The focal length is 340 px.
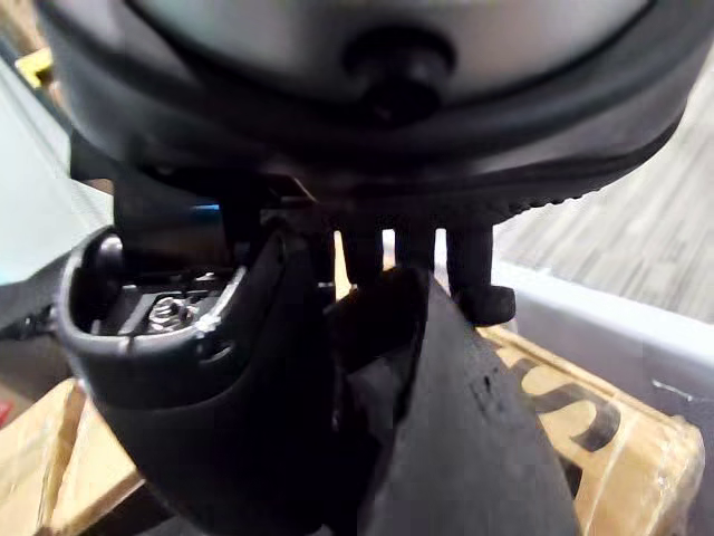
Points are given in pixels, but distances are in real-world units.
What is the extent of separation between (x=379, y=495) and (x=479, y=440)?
3.1cm

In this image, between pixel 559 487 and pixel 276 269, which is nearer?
pixel 276 269

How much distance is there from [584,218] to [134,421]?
0.932 m

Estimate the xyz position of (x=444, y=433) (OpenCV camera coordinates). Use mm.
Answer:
(15, 29, 61)

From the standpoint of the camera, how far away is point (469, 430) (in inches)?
2.63

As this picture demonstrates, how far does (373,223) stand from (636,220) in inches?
34.93

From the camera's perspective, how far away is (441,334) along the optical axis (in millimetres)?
67

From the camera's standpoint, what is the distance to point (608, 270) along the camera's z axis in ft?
2.279

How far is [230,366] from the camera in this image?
0.164ft

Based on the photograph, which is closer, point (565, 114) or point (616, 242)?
point (565, 114)

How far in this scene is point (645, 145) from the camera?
2.50 inches

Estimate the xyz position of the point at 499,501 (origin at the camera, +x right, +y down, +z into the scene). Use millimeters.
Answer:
(27, 45, 66)

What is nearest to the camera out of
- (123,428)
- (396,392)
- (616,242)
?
(123,428)

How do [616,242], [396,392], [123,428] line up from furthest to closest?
[616,242]
[396,392]
[123,428]

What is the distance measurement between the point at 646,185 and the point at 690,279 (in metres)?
0.264

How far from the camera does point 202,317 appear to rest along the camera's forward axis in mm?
49

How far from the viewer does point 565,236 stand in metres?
0.777

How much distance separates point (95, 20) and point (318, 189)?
37 millimetres

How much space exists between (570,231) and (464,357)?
85.0 centimetres

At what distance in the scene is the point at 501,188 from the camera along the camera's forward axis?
2.54 inches

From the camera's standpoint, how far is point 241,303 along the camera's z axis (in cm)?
5.3

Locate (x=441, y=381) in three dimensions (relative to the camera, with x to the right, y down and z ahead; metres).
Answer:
(0.014, 0.020, 0.062)
